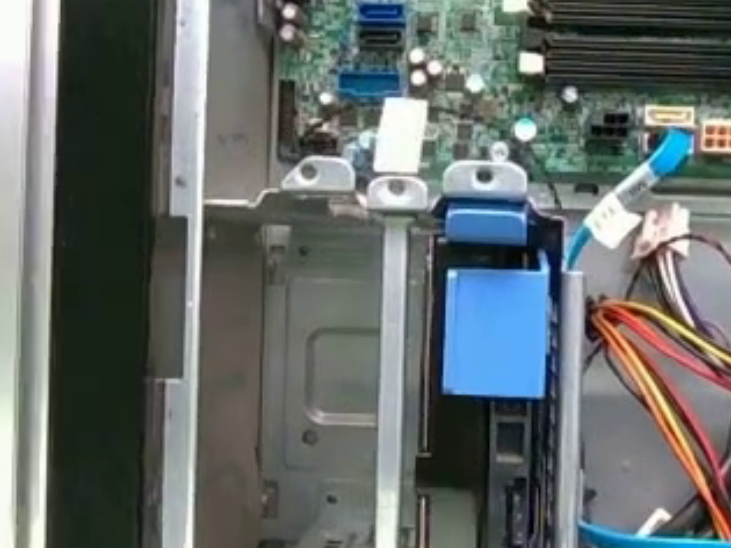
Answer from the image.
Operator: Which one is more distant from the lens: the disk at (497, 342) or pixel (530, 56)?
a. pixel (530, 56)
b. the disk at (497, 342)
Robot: a
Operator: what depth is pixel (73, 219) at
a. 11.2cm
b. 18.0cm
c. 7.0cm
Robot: b
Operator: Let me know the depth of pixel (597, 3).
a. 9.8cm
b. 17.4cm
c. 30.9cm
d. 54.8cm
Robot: c
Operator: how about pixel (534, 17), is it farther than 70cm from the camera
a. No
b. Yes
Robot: a
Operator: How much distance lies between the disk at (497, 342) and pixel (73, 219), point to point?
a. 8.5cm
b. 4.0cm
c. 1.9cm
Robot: a
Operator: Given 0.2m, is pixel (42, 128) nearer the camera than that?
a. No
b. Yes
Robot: a
